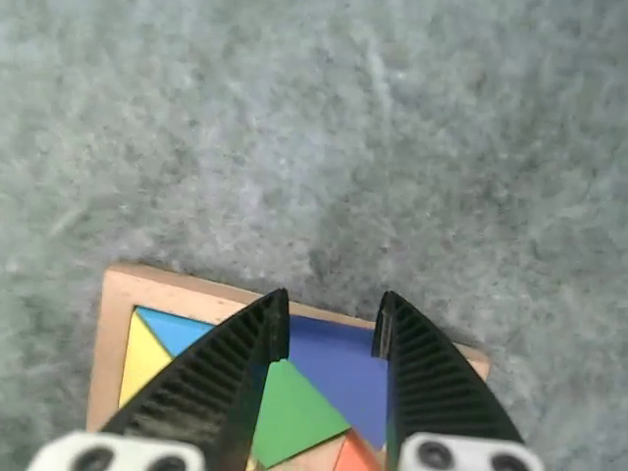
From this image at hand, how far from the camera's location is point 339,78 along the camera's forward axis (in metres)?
0.124

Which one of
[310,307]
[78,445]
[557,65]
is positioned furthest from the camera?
[310,307]

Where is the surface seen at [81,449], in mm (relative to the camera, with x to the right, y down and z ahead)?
(-36, 35, 71)

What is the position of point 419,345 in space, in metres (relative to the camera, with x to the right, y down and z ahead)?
(0.026, 0.027, 0.104)

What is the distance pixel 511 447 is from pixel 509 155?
0.271 ft

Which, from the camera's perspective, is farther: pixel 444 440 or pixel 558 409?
pixel 558 409

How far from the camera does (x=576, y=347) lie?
0.146 metres

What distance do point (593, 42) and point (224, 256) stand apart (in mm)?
120

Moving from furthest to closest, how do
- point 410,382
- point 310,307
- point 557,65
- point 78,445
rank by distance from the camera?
point 310,307 > point 557,65 > point 410,382 > point 78,445

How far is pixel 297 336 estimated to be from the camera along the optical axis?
0.461ft

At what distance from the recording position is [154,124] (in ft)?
0.426

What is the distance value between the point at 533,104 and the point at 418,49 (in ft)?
0.116

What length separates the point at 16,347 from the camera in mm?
155

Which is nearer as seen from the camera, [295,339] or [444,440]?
[444,440]

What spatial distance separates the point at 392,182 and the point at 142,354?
97 millimetres

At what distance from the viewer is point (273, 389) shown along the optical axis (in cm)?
14.8

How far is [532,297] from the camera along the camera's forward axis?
14.1 cm

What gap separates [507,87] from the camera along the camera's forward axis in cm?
12.3

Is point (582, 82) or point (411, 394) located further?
point (582, 82)

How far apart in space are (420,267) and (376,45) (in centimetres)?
6.7

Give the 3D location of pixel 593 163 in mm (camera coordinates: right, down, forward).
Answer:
(81, -19, 128)

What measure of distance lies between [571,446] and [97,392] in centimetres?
16.7

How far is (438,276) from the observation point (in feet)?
0.461
